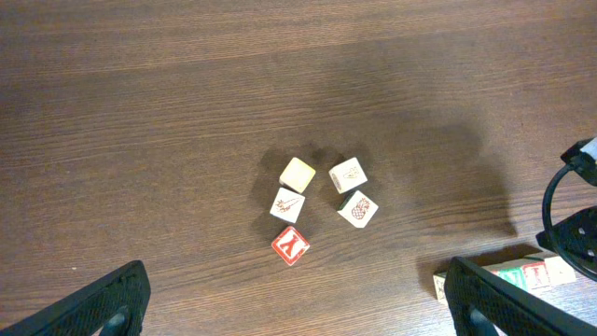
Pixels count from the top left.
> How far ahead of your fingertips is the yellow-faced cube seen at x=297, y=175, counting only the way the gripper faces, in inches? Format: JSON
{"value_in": 9.0}
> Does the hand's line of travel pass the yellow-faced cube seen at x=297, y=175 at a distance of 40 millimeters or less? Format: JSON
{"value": false}
